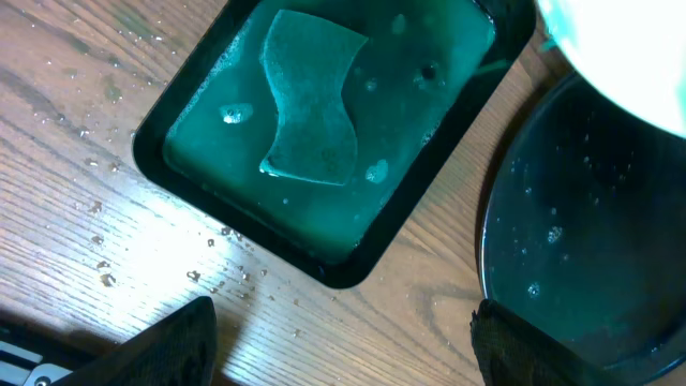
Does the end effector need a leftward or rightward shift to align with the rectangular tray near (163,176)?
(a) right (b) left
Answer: b
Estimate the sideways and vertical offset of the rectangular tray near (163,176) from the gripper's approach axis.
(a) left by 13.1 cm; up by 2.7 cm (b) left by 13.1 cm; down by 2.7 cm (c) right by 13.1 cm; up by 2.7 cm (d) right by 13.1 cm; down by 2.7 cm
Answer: b
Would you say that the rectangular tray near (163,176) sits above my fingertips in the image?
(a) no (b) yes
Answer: b
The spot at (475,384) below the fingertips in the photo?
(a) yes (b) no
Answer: a
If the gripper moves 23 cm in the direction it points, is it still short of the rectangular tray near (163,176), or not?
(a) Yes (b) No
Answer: b
